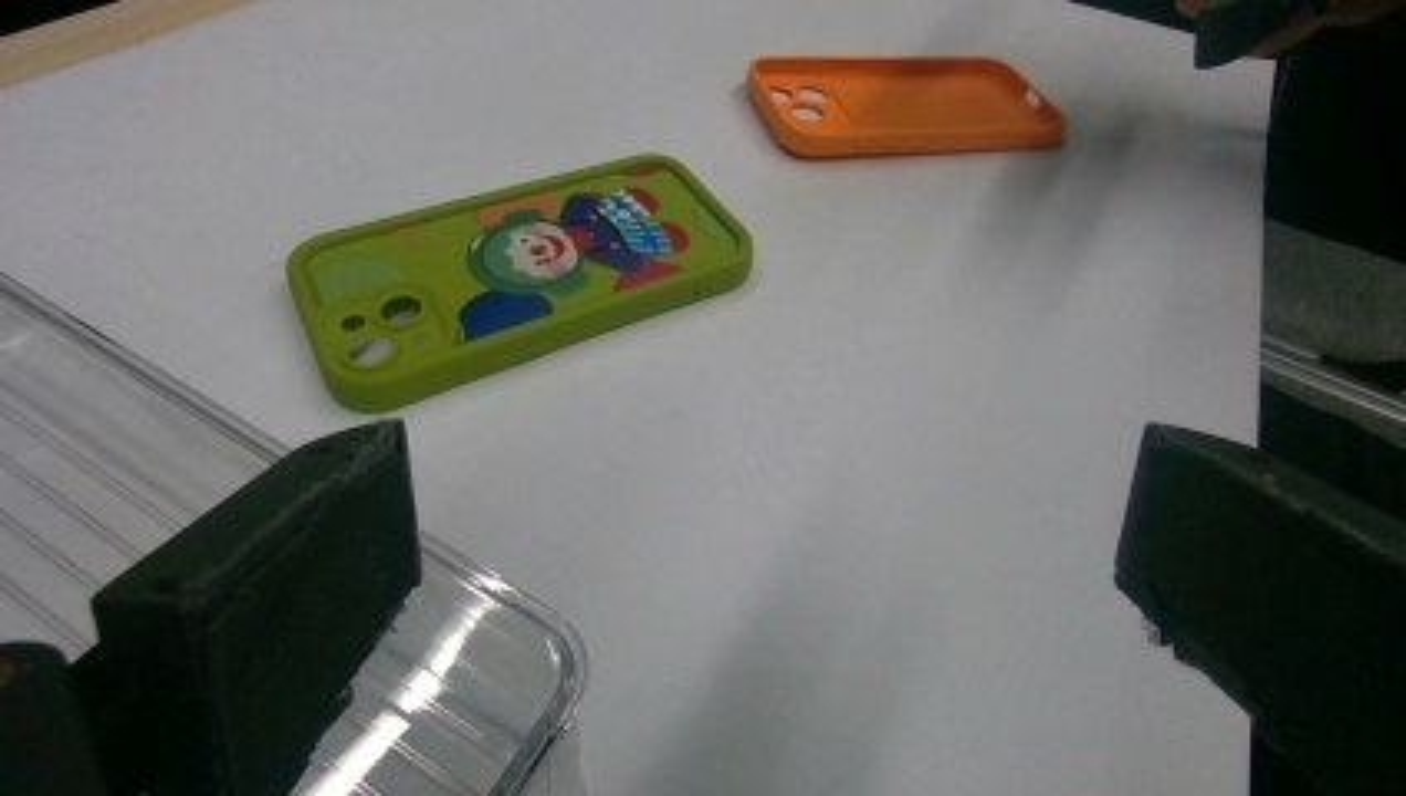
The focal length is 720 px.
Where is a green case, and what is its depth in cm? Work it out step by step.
Pixel: (452, 290)
Edges: (309, 338), (712, 196)
Apparent span = √((712 − 309)² + (338 − 196)²) = 427 px
Real span ≈ 15.0 cm
Depth = focal length × real span ÷ apparent span = 720 × 15.0 ÷ 427 = 25.3 cm
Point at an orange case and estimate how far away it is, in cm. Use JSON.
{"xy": [840, 107], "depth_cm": 36.0}
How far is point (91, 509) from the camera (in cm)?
18.5
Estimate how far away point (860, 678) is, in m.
0.179
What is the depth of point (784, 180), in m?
0.317
